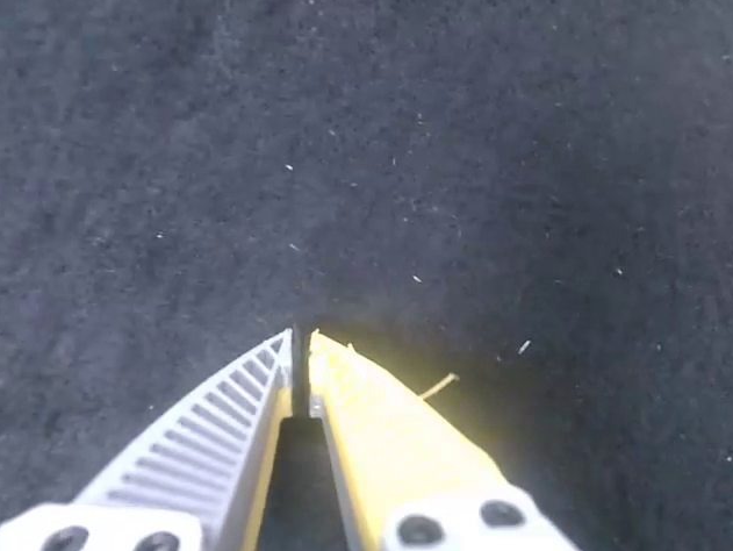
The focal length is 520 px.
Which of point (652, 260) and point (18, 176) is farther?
point (652, 260)

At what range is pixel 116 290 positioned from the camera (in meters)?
0.135

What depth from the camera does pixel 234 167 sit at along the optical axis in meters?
0.139

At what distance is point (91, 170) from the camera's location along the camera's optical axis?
134mm

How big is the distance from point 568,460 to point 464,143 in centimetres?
9.5

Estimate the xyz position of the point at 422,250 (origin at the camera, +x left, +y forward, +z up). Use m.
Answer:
(-0.015, 0.146, 0.007)

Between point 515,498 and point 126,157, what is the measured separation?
0.119 m

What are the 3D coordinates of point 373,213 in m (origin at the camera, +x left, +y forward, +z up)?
(-0.002, 0.144, 0.017)

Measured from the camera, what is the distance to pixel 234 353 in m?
0.139

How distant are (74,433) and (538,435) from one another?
0.407ft

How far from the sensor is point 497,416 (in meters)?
0.148

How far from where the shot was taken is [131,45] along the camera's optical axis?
135mm

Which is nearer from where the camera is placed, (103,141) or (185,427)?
(185,427)

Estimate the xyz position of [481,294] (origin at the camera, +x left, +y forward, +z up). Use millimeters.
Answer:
(-32, 148, -5)

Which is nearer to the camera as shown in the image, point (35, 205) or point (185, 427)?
point (185, 427)

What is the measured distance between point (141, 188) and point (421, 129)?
7.6 centimetres

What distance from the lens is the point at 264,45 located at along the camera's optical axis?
5.48 inches

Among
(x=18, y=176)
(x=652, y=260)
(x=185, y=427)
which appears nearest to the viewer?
(x=185, y=427)

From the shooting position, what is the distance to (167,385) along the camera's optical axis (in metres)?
0.137

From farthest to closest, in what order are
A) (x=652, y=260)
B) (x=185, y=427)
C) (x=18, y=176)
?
1. (x=652, y=260)
2. (x=18, y=176)
3. (x=185, y=427)

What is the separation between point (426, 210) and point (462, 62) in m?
0.042

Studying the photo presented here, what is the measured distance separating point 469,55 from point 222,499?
0.127 meters

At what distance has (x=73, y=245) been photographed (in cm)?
13.4
